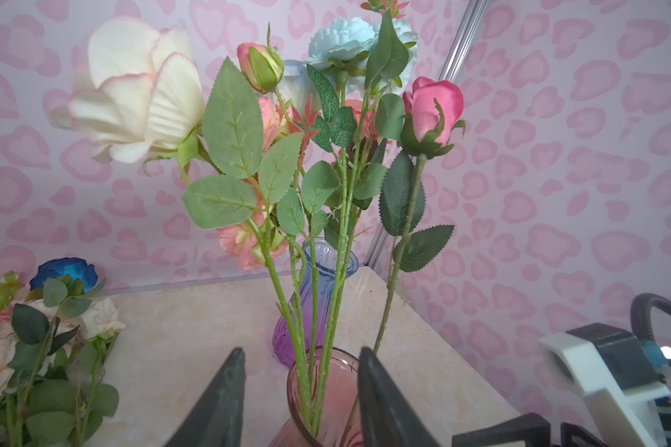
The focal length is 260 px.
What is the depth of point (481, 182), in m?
0.68
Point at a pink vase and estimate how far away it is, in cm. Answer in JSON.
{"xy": [342, 392], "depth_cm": 27.2}
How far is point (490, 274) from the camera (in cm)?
65.8
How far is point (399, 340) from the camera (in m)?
0.64
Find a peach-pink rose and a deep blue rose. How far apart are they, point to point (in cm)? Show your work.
Peach-pink rose: pixel (444, 91), depth ≈ 21.4 cm
Deep blue rose: pixel (67, 266), depth ≈ 39.8 cm
Gap in the image plane ≈ 49.8 cm
Depth gap = 39.8 − 21.4 = 18.4 cm
Total distance = √(gap in the image plane² + depth gap²) = √(49.8² + 18.4²) = 53.1 cm
